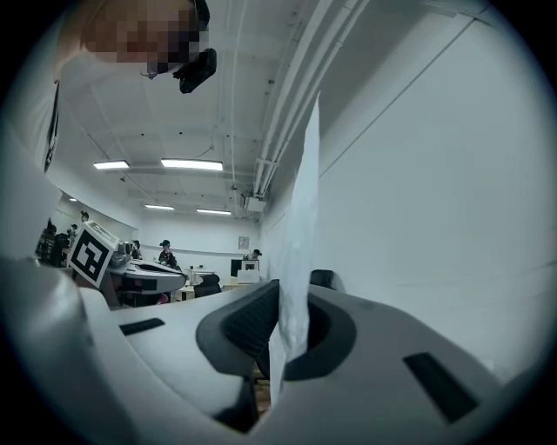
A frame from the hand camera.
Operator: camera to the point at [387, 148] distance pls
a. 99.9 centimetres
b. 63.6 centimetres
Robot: b. 63.6 centimetres
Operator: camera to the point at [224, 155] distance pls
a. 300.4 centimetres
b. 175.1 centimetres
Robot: a. 300.4 centimetres
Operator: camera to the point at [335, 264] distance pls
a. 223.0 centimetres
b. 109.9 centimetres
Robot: b. 109.9 centimetres
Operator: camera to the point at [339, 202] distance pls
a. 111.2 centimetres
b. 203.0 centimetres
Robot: a. 111.2 centimetres
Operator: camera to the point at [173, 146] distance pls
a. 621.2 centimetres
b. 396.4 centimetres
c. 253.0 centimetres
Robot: c. 253.0 centimetres
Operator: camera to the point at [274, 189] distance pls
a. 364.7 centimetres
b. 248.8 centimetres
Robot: a. 364.7 centimetres
